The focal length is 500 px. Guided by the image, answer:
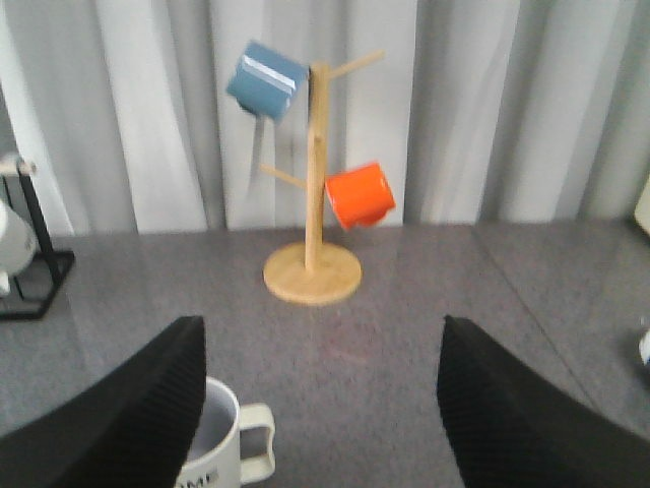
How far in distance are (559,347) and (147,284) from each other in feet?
1.668

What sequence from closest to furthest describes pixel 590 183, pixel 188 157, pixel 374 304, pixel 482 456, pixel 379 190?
1. pixel 482 456
2. pixel 379 190
3. pixel 374 304
4. pixel 188 157
5. pixel 590 183

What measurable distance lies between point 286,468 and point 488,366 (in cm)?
40.4

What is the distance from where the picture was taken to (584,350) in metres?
0.575

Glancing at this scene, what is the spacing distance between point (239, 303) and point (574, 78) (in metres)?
0.544

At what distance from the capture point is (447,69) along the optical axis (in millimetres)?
675

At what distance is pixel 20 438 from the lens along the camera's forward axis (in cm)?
6.7

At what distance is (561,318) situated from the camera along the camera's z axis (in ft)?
2.036

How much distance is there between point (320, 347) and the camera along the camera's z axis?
566mm

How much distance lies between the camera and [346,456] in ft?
1.489

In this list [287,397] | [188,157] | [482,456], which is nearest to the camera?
[482,456]

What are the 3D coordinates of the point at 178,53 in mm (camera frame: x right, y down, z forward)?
(-182, -227, 640)

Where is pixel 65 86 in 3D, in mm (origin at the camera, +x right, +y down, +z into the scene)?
(-324, -183, 638)

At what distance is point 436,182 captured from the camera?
0.770m

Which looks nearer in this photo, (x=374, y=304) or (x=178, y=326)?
(x=178, y=326)

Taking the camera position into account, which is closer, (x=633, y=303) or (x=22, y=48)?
(x=22, y=48)

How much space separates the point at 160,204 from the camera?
2.445 feet

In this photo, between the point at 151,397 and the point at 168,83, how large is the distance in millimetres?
625

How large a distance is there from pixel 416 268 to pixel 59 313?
459 millimetres

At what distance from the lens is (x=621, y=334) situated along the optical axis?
0.599 m

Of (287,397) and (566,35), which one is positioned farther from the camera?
(566,35)

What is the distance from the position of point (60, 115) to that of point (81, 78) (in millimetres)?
60

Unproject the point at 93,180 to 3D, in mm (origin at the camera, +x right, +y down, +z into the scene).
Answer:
(-327, -74, 723)
